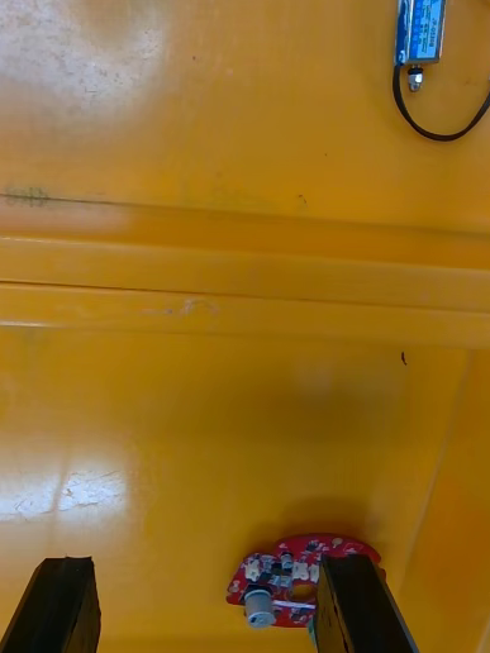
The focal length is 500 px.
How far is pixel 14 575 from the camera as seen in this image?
276mm

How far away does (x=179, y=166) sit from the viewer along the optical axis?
0.21 meters

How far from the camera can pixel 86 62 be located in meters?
0.20

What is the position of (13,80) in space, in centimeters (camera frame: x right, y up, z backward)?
(-9.2, 9.8, -19.3)

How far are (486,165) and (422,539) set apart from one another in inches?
8.43

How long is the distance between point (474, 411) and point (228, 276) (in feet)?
0.57

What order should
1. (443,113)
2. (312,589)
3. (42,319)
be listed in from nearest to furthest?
1. (42,319)
2. (443,113)
3. (312,589)

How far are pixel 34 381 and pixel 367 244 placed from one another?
166mm

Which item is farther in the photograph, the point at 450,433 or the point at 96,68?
the point at 450,433

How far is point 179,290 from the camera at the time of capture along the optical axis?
0.17m

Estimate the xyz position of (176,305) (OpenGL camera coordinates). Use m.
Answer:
(-0.023, 0.007, -0.166)

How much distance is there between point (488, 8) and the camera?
0.21m

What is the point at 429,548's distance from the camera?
0.978ft

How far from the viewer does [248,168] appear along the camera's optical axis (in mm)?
218

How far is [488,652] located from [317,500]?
110 mm

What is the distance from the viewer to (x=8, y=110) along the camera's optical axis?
0.20 m

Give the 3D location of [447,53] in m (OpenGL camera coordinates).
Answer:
(0.084, 0.114, -0.215)

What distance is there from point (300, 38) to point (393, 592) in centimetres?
32.2

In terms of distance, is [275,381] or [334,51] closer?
[334,51]

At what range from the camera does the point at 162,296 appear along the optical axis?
16.5 centimetres

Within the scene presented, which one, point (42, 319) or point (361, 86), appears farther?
point (361, 86)

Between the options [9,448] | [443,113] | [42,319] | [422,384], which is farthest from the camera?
[422,384]

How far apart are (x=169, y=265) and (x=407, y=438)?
0.18 meters
